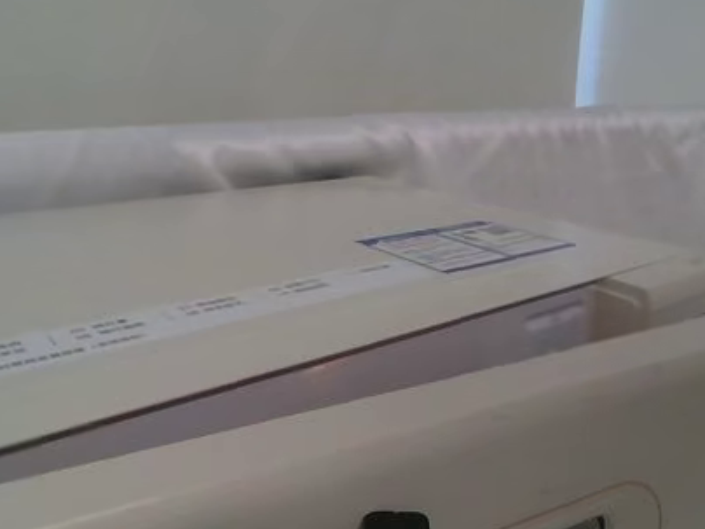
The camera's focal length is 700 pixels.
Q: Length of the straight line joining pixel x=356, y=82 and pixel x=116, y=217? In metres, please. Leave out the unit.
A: 0.361
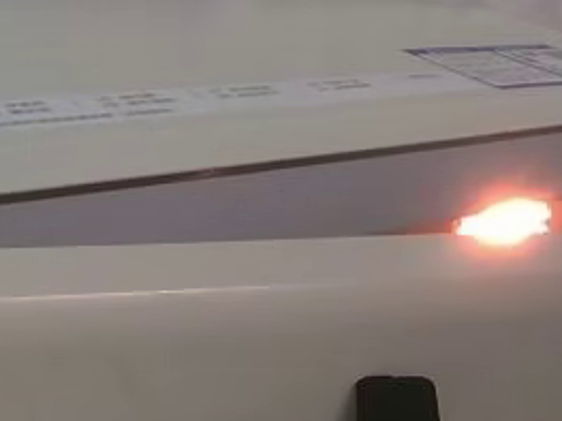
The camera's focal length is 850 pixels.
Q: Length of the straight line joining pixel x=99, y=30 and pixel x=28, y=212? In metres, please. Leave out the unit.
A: 0.183
